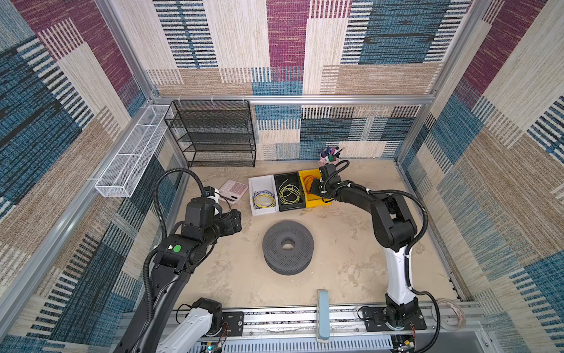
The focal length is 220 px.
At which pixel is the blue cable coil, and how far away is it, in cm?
(266, 199), 101.6 cm
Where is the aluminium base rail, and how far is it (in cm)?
(287, 329), 73.7 cm
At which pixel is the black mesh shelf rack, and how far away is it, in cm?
(218, 133), 112.5 cm
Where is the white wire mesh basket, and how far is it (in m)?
(122, 176), 0.716 m
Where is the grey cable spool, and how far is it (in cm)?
(285, 262), 80.9 cm
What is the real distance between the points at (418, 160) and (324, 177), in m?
0.584
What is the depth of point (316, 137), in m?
1.175
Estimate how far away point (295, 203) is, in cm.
102.7
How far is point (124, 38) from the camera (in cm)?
77.2
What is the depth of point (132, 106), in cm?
85.2
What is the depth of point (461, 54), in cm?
83.8
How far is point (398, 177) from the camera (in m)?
1.172
